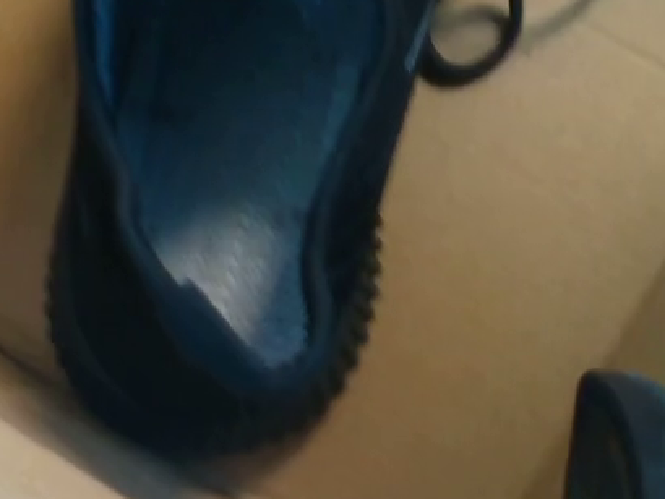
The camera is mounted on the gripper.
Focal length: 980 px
The z-distance from the camera to pixel 647,2 is 29.1 centimeters.
In the real scene, the box floor @ 542,242 and pixel 477,206 are separated by 2.0 centimeters, point to point.
From the viewpoint of this photo, the box floor @ 542,242 is 27.1 centimeters away.
Measured from the camera, the closer of pixel 39,188 and pixel 657,454 is pixel 657,454.
Measured from the camera, pixel 440,459 is 26.0 centimeters away.
Straight-line distance, pixel 647,2 to pixel 578,23: 2.1 centimeters.
